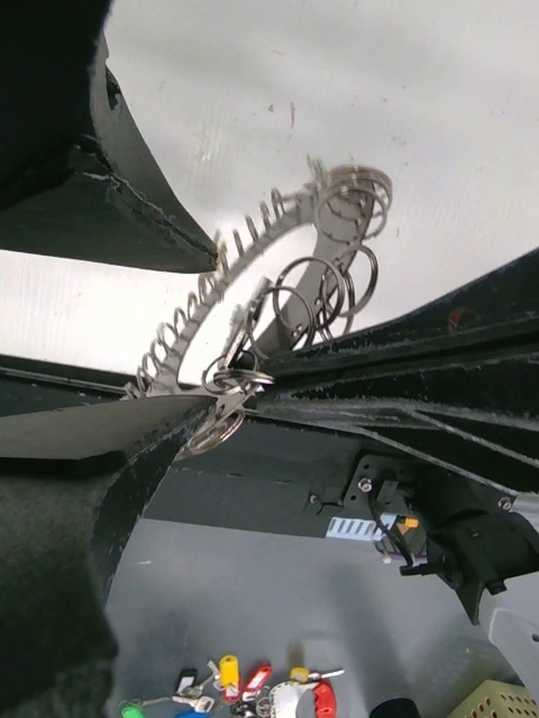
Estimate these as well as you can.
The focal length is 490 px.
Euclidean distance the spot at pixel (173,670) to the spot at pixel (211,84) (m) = 0.632
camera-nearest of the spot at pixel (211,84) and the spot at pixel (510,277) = spot at pixel (510,277)
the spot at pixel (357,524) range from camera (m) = 0.535
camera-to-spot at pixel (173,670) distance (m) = 0.599
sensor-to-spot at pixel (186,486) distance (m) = 0.480
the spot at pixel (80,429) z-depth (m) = 0.096
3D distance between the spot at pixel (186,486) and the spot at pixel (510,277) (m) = 0.428
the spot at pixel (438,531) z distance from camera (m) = 0.464
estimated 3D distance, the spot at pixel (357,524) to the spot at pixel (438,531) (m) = 0.097
